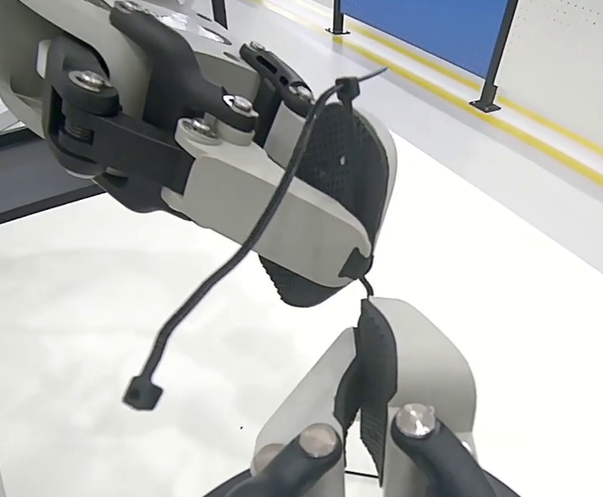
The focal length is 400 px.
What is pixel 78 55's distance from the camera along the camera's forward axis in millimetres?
117

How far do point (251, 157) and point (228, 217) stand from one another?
17 mm

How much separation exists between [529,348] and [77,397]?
1.295ft

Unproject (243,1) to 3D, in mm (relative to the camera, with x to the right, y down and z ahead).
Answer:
(-433, -1814, 3360)

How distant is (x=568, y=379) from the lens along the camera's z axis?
0.332 meters

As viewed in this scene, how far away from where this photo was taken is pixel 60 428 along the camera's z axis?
316 mm

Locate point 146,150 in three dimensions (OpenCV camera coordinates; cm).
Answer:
(-3.8, -2.3, 11.2)

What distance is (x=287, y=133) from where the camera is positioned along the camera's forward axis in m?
0.133

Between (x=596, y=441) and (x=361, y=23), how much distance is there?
277.6 cm

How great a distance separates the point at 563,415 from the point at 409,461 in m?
0.328

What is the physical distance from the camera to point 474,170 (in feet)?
5.697

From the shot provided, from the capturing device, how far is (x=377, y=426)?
96mm

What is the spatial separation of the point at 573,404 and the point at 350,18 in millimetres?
2770

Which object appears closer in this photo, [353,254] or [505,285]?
[353,254]

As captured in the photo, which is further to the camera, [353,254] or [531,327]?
[531,327]

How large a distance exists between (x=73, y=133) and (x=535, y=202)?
5.817 feet

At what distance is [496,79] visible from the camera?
6.517 ft

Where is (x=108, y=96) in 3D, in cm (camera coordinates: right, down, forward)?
(-4.5, -3.5, 10.9)

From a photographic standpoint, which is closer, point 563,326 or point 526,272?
point 563,326

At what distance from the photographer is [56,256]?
45.4 centimetres

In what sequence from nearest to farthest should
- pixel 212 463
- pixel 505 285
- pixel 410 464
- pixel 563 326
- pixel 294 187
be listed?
pixel 410 464, pixel 294 187, pixel 212 463, pixel 563 326, pixel 505 285

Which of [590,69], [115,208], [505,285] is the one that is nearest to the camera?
[505,285]

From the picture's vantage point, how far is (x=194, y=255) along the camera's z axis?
458 millimetres
